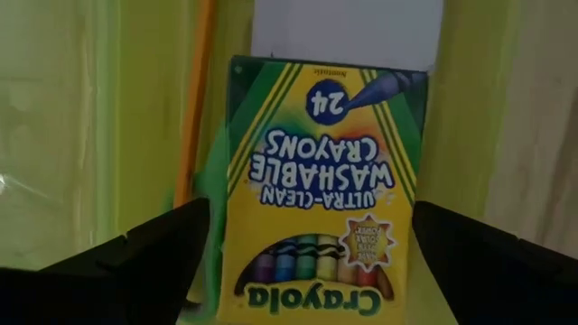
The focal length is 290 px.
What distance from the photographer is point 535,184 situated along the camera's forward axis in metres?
0.130

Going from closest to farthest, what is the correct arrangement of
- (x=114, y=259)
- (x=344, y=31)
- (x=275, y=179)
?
1. (x=114, y=259)
2. (x=275, y=179)
3. (x=344, y=31)

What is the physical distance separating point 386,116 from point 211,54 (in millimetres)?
83

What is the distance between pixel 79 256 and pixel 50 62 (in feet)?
0.467

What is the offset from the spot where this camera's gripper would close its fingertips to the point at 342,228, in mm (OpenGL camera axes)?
(8, -3, 7)

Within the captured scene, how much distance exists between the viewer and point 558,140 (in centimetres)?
12.7

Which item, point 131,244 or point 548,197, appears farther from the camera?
point 548,197

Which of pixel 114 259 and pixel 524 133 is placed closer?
pixel 114 259

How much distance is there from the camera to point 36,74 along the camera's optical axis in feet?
0.508

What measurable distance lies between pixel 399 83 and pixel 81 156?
0.162 m

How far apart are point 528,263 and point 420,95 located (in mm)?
59

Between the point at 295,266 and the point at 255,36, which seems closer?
the point at 295,266

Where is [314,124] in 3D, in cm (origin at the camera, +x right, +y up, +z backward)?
(0.8, 1.4, -10.0)

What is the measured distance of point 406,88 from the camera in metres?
0.099

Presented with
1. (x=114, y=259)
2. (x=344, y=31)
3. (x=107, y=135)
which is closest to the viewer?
(x=114, y=259)

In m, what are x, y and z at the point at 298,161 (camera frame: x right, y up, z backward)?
(0.003, 0.001, -0.101)

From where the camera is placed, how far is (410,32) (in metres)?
0.118

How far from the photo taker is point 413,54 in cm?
11.8

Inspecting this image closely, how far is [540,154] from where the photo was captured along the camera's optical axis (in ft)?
0.421

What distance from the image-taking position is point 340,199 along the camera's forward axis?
0.335 feet

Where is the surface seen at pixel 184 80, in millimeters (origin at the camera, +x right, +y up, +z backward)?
(-52, 41, -141)

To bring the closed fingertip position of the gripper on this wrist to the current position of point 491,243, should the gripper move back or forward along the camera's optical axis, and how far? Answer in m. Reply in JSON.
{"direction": "back", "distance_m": 0.038}

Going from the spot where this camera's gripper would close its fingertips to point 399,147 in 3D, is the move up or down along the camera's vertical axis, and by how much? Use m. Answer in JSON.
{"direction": "up", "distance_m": 0.025}

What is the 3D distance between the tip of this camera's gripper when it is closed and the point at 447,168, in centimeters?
6.9

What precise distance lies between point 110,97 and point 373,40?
12.7 cm

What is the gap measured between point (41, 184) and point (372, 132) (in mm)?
180

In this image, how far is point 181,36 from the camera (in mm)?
140
